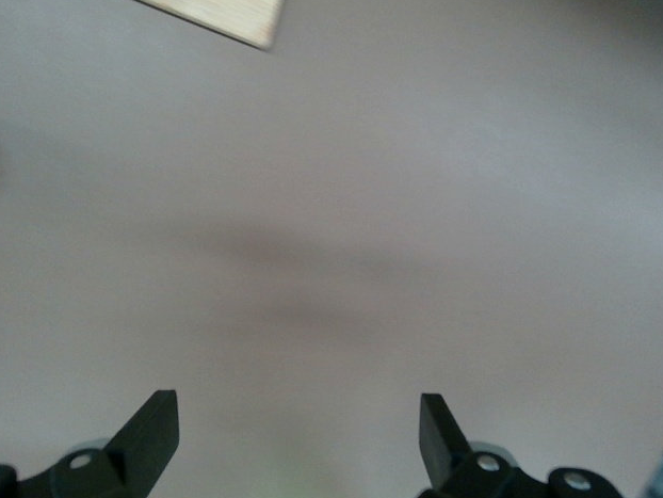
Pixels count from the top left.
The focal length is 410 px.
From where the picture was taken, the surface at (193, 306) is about 48.4 centimeters away.
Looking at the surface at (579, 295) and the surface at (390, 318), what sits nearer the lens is the surface at (390, 318).
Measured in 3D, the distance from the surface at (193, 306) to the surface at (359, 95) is 31.1 centimeters.
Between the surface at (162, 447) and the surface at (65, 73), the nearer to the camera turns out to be the surface at (162, 447).
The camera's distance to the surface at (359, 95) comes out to 46.7 centimeters.
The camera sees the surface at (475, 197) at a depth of 54.6 centimeters.
